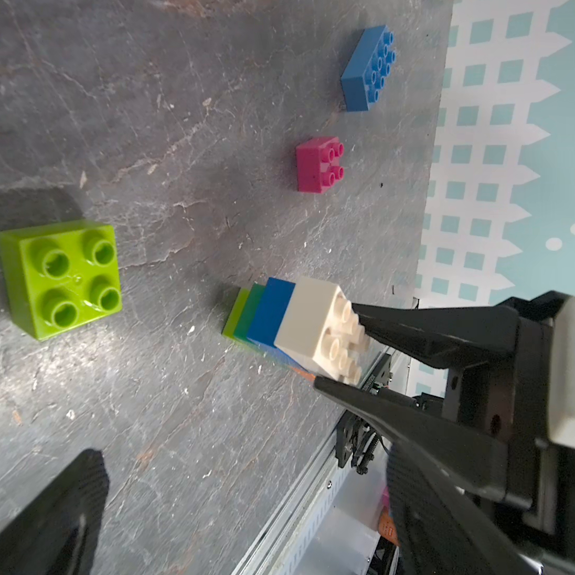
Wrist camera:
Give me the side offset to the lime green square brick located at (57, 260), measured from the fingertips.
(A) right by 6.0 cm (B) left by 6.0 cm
(B)
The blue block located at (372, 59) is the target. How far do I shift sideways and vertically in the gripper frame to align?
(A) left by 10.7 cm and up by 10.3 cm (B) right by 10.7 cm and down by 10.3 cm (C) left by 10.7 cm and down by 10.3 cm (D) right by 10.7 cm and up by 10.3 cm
(D)
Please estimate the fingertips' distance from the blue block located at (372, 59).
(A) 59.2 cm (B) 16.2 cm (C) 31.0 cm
(C)
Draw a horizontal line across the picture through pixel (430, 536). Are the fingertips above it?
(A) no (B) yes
(B)
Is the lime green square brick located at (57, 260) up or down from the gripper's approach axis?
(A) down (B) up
(B)
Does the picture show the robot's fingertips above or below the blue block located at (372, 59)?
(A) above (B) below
(B)
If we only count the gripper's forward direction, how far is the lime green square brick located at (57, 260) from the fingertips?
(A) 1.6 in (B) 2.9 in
(A)
